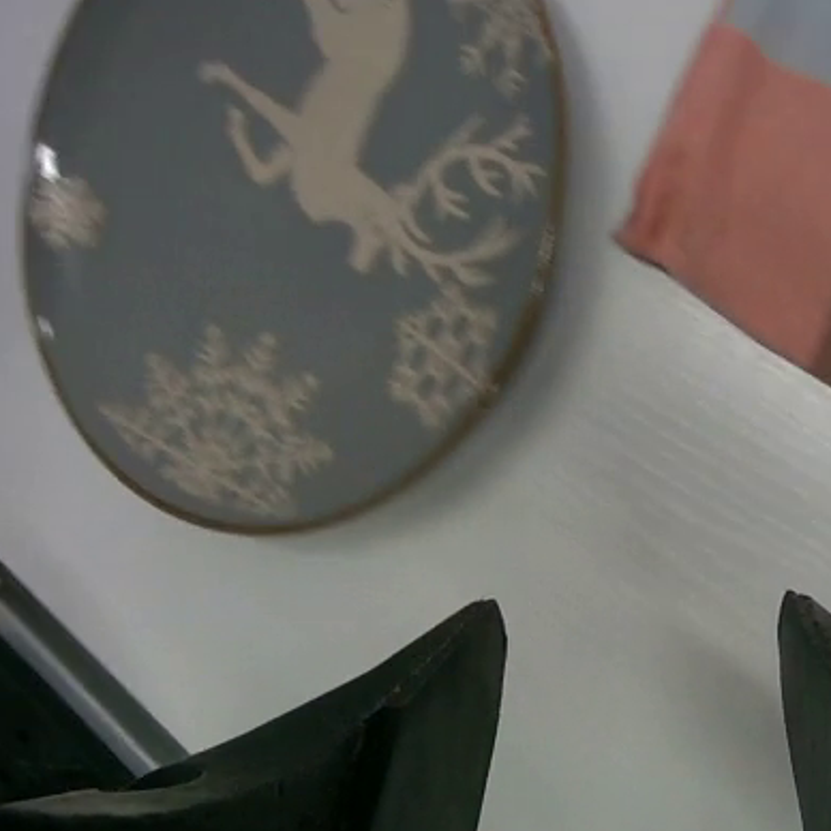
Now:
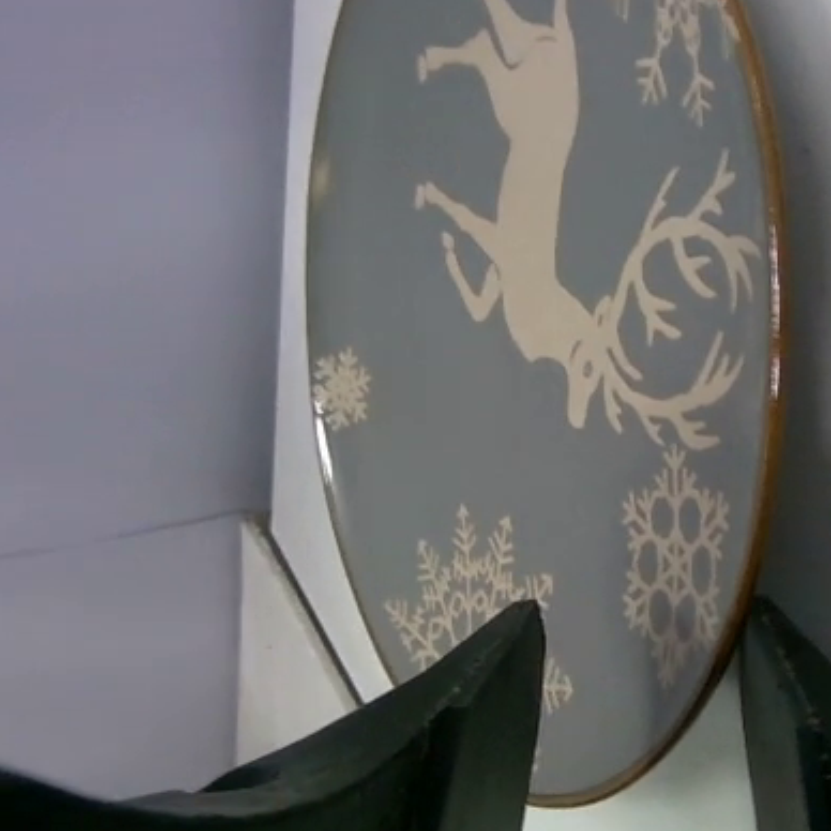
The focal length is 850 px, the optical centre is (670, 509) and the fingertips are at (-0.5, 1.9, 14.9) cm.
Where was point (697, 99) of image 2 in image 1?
[509, 83]
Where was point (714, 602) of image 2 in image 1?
[478, 373]
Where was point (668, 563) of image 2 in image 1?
[438, 356]
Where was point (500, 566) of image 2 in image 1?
[256, 374]
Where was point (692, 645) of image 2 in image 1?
[455, 401]
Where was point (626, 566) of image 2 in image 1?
[395, 361]
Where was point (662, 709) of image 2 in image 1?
[426, 441]
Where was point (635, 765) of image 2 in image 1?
[372, 491]
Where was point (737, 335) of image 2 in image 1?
[520, 219]
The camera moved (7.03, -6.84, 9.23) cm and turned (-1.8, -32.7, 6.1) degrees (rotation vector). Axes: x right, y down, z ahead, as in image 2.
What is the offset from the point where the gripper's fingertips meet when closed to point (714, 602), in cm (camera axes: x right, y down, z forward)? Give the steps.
Same point in image 1: (478, 373)
Lens distortion: small
Corrected for the turn = (478, 373) rotated by (1.8, 32.7, -6.1) degrees = (962, 335)
Disparity in y = 335 - 602 = -267 px
Pixels from centre = 335 - 509 = -174 px
Depth = (focal length * move down - pixels from centre * move ahead) / disparity = (850 * (-6.84) - (-174) * 9.23) / (-267) = (-5814 - (-1606.02)) / (-267) = -4207.98 / (-267) = 15.8 cm
Right of the camera = (x - centre x) * depth / focal length = (714 - 670) * 15.8 / 850 = 0.8 cm
Down from the camera = (y - centre y) * depth / focal length = (602 - 509) * 15.8 / 850 = 1.7 cm
Offset = (right, down, depth) - fingertips = (0.8, 1.7, 15.8) - (-0.5, 1.9, 14.9) = (1.3, -0.2, 0.9) cm
Between the fingers? maybe
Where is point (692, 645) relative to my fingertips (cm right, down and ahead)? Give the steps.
Same point in image 1: (455, 401)
Lens distortion: small
Corrected for the turn = (455, 401) rotated by (1.8, 32.7, -6.1) degrees = (941, 368)
Disparity in y = 368 - 645 = -277 px
Pixels from centre = 368 - 509 = -141 px
Depth = (focal length * move down - pixels from centre * move ahead) / disparity = (850 * (-6.84) - (-141) * 9.23) / (-277) = (-5814 - (-1301.43)) / (-277) = -4512.57 / (-277) = 16.3 cm
Right of the camera = (x - centre x) * depth / focal length = (692 - 670) * 16.3 / 850 = 0.4 cm
Down from the camera = (y - centre y) * depth / focal length = (645 - 509) * 16.3 / 850 = 2.6 cm
Offset = (right, down, depth) - fingertips = (0.4, 2.6, 16.3) - (-0.5, 1.9, 14.9) = (0.9, 0.7, 1.4) cm
Between the fingers? maybe
